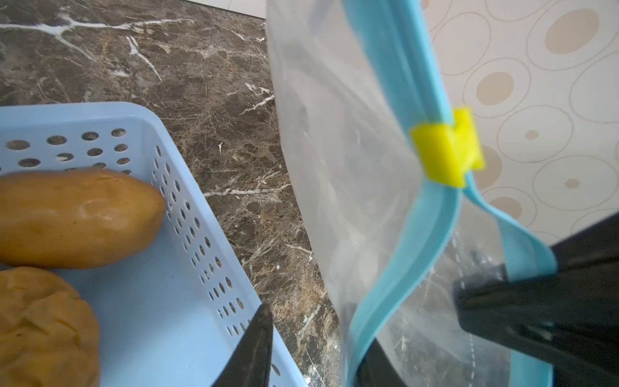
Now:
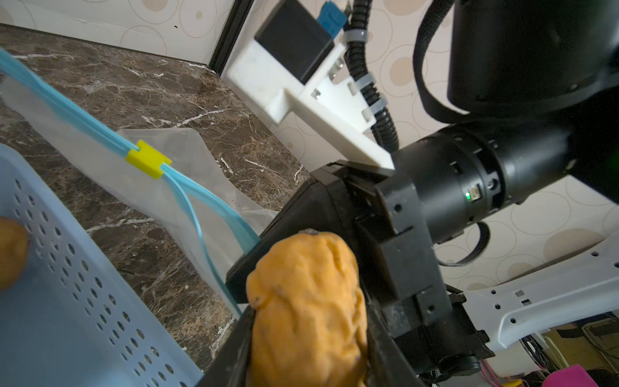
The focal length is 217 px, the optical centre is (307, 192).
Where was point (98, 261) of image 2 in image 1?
[221, 243]
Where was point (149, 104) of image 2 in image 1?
[251, 70]
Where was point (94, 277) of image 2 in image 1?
[214, 256]
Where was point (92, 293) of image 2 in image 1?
[210, 268]
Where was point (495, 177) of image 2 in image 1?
out of view
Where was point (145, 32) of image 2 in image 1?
out of view
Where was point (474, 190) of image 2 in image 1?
out of view
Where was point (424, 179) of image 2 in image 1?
out of view
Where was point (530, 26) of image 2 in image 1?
out of view
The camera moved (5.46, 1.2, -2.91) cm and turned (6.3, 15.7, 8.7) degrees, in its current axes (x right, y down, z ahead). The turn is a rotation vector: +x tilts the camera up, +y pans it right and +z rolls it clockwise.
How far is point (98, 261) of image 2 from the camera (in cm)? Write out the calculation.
Match in image 1: (221, 243)
Lens distortion: small
Without the rotation = (221, 243) rotated by (-6.3, -15.7, -8.7) degrees = (150, 300)
Parallax in x = 150 - 98 = 52 px
Pixels from centre = 150 - 307 = -157 px
Depth = (focal length × move right - pixels from centre × move ahead) / parallax = (217 × 5.46 - (-157) × (-2.91)) / 52 = (1184.82 - 456.87) / 52 = 727.95 / 52 = 14.0 cm
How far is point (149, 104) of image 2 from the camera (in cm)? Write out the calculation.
Match in image 1: (251, 70)
Lens distortion: small, but non-square pixels can throw off triangulation
Depth ≈ 37.7 cm
